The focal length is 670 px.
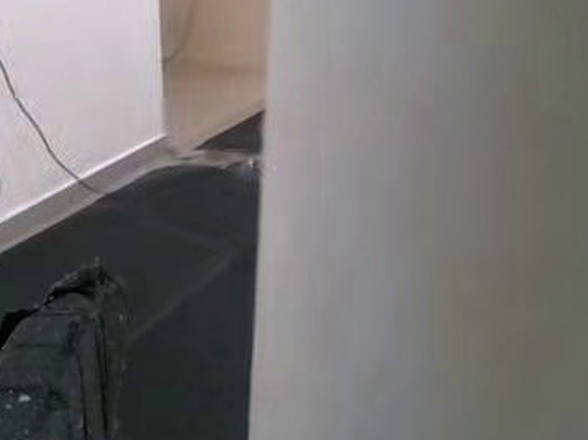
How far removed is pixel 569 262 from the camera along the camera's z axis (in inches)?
1.69

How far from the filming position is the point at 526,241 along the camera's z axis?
43 mm

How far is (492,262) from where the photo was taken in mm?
43

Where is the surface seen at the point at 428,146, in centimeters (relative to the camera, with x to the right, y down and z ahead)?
(0.8, -0.5, 4.1)

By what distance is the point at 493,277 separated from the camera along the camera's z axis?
0.044m

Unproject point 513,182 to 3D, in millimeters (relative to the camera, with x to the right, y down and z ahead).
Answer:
(13, -2, 41)

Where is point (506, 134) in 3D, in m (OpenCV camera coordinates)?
(0.012, -0.005, 0.040)

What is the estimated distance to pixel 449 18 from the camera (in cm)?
3.8

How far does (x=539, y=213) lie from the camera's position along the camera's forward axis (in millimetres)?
42

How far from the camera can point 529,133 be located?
0.040m

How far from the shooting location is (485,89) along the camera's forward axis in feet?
0.129

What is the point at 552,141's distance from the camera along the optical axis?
1.59 inches
